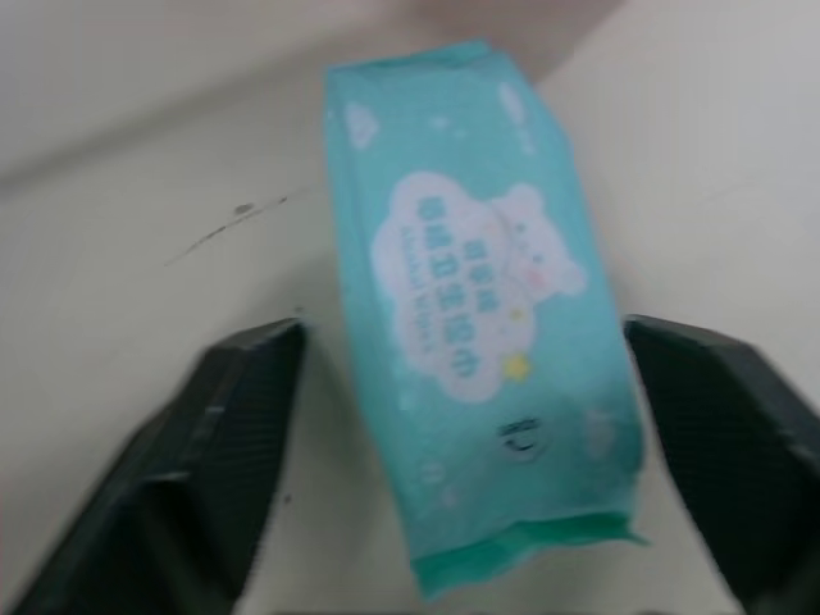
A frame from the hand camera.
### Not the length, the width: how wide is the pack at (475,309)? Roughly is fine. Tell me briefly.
That'd be about 2 in.

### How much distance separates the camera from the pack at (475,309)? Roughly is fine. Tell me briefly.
3 in.

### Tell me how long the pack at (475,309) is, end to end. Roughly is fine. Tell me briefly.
close to 4 in

